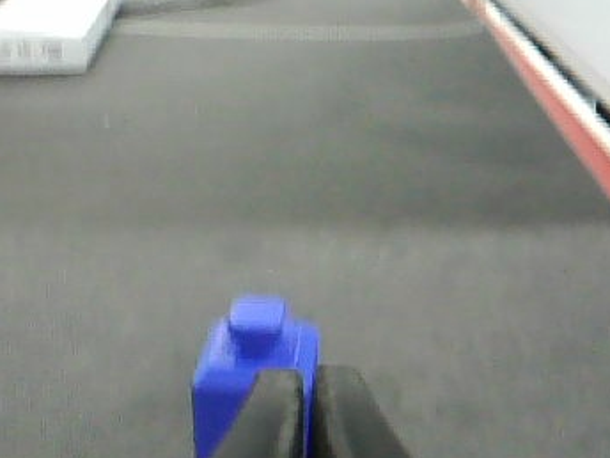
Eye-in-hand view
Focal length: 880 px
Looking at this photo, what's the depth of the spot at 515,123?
0.885 meters.

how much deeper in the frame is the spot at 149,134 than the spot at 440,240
0.230 meters.

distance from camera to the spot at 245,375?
0.335 meters.

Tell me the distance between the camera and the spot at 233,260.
0.596 meters.

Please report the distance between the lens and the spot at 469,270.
0.581 meters.

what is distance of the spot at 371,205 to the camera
0.686 meters.

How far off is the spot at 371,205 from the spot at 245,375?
0.366 meters.

